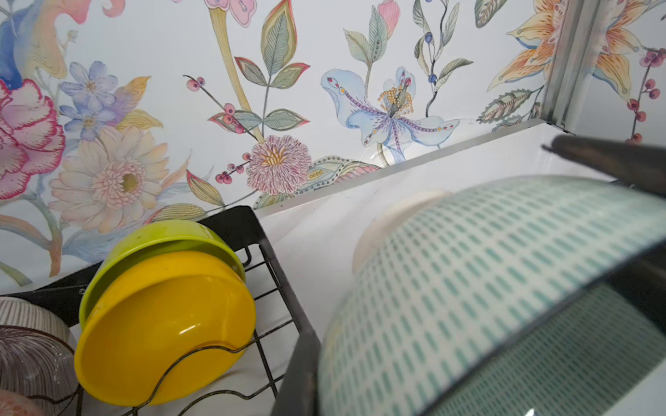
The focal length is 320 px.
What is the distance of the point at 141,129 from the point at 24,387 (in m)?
0.233

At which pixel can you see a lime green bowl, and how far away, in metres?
(150, 235), 0.234 metres

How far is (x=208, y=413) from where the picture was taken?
0.783ft

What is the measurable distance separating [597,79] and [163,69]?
60.4 centimetres

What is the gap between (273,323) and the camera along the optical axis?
0.282 metres

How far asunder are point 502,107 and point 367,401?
0.573 meters

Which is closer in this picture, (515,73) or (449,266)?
(449,266)

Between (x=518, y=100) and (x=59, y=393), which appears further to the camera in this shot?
(x=518, y=100)

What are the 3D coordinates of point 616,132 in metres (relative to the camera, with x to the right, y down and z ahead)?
(0.424, -0.107, 0.482)

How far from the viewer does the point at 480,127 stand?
0.530 metres

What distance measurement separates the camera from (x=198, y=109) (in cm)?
37.0

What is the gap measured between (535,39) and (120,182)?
604 mm

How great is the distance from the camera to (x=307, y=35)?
0.368 meters

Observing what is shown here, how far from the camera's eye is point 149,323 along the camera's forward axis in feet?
0.818

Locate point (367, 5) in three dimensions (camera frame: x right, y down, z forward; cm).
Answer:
(4.2, -23.1, 37.1)

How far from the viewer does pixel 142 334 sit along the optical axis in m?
0.247

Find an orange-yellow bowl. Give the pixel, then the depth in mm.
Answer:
[166,327], 261 mm

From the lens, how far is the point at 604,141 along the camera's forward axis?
0.228 ft

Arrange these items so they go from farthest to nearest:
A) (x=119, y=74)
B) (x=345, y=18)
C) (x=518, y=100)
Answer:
(x=518, y=100), (x=345, y=18), (x=119, y=74)
